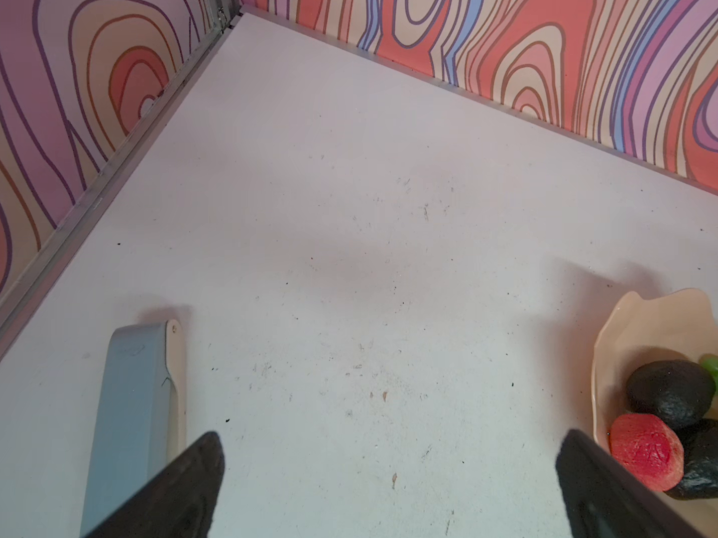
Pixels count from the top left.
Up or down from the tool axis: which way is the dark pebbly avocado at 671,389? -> down
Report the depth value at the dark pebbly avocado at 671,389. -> 0.321 m
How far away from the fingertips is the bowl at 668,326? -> 0.417 m
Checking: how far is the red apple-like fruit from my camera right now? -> 0.294 m
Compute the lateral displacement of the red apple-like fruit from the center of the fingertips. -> right by 0.227 m
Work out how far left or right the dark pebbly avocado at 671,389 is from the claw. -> right by 0.273 m
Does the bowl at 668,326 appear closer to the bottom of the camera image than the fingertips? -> no
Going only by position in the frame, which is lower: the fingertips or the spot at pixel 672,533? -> the spot at pixel 672,533
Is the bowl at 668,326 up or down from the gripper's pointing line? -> down
